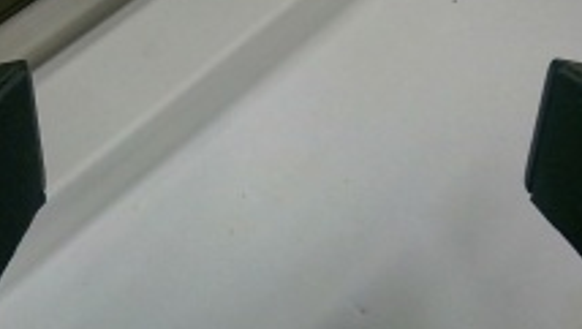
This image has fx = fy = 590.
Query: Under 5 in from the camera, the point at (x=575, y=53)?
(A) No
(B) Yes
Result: (A) No
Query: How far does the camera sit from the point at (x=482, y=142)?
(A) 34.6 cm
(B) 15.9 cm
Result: (B) 15.9 cm
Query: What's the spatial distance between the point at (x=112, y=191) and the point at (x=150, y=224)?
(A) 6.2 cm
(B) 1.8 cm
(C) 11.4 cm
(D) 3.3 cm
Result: (B) 1.8 cm
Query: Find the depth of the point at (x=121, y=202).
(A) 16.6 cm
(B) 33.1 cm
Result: (A) 16.6 cm
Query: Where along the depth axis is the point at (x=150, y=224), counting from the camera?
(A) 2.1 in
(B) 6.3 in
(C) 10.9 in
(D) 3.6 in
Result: (B) 6.3 in
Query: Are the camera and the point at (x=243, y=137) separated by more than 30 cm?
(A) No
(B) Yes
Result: (A) No
